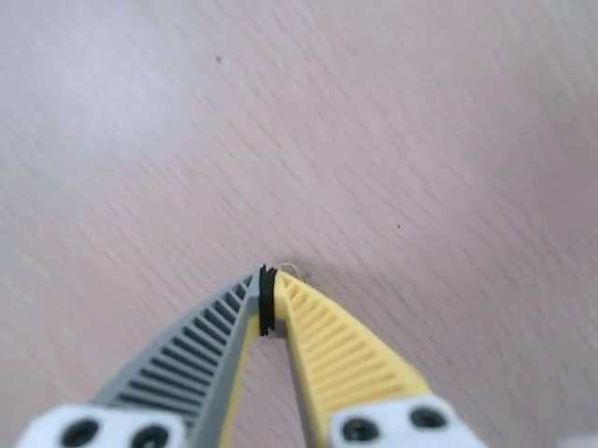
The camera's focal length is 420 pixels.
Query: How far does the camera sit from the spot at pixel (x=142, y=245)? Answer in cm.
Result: Roughly 12.7 centimeters from the viewpoint.
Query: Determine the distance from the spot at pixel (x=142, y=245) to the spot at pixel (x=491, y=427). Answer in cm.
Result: It's about 12.7 centimeters.
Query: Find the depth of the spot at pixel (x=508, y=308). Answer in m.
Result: Estimated at 0.129 meters.
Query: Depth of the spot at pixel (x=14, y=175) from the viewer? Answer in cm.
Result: About 12.3 centimeters.
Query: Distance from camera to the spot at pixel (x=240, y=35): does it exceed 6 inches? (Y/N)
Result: N
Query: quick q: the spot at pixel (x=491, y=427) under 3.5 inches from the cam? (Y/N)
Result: N
